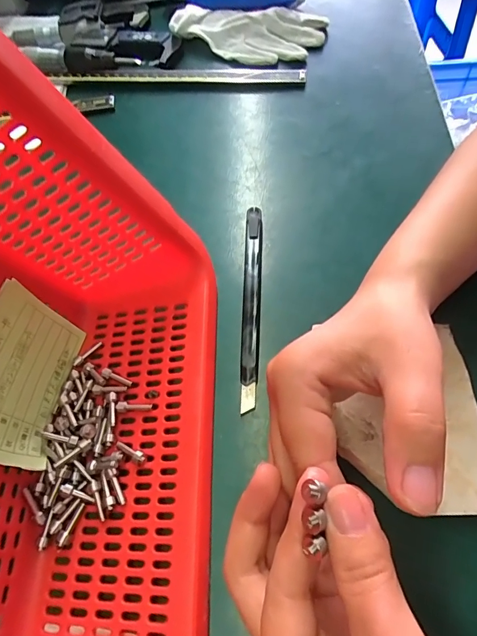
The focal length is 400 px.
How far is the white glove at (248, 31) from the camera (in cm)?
40.1
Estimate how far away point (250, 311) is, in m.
0.269
